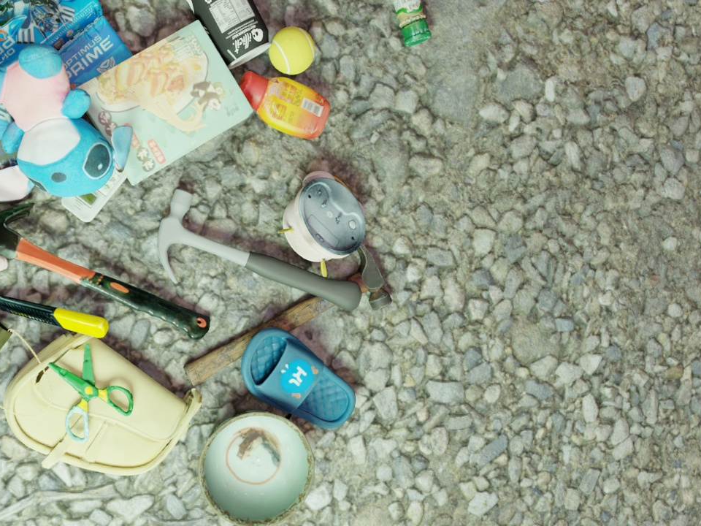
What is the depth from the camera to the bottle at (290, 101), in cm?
96.6
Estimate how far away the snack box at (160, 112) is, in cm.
90.3
